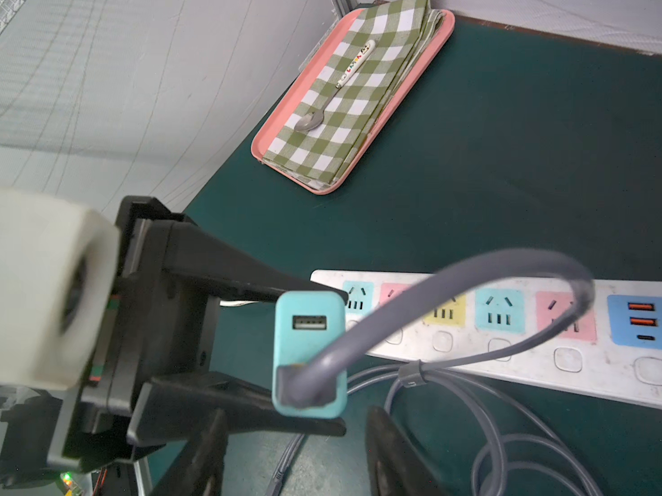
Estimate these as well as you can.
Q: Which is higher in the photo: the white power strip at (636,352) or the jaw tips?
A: the white power strip at (636,352)
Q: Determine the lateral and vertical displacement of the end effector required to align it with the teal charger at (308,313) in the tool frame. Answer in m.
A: 0.005 m to the right and 0.024 m up
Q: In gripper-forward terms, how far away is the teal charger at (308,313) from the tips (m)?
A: 0.023 m
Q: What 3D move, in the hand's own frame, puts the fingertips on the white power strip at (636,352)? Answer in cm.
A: 23.7 cm to the right, 6.3 cm down and 9.9 cm forward
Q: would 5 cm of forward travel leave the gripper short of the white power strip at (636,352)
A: yes
